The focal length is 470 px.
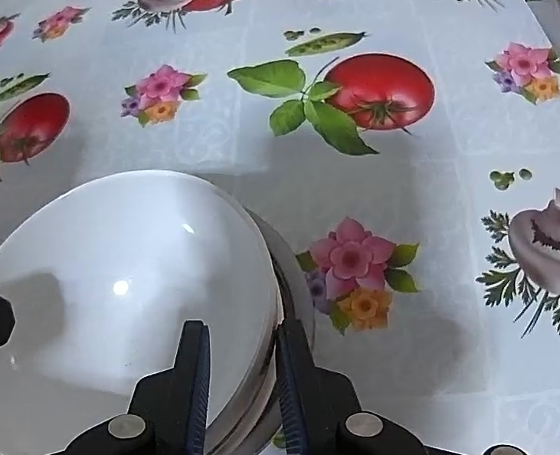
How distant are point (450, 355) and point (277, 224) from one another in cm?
10.5

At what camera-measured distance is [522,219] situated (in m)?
0.217

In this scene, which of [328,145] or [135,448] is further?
[328,145]

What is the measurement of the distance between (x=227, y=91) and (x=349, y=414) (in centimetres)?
24.0

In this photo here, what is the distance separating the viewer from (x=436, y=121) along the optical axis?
25.3 cm

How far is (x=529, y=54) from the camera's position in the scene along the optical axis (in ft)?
0.878

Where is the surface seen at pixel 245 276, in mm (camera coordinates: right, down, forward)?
(-10, 14, 136)

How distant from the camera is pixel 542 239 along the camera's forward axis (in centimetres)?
21.0

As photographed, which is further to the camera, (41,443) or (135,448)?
(41,443)

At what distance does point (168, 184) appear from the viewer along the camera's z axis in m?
0.151

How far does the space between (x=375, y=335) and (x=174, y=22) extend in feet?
0.908

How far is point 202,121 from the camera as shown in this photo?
277 millimetres

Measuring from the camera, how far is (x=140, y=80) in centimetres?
30.6

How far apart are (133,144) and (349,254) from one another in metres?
0.149

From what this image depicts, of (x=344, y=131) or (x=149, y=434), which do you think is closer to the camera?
(x=149, y=434)

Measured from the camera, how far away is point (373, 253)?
0.220 meters

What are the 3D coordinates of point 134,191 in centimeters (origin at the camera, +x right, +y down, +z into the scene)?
(-4.9, -1.2, 15.4)

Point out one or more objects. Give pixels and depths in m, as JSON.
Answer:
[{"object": "flowered tablecloth", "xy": [391, 14], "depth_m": 0.306}]
